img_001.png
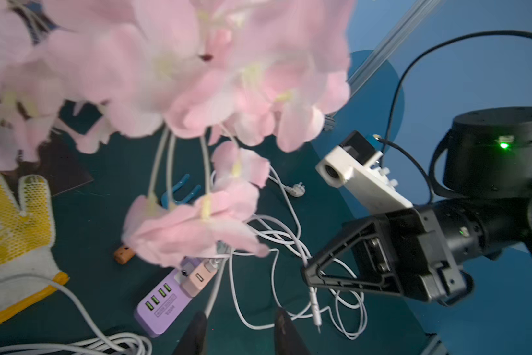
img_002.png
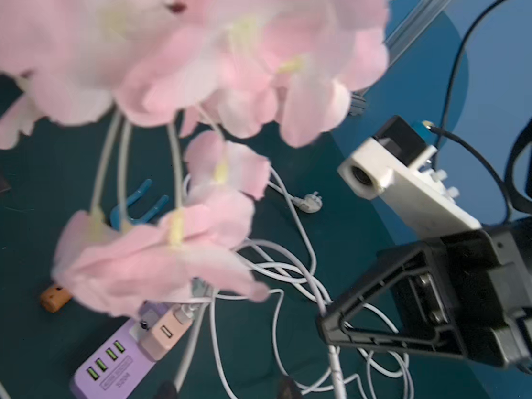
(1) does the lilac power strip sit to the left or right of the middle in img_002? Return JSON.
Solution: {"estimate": "left"}
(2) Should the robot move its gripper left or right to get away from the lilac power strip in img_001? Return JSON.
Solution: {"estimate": "right"}
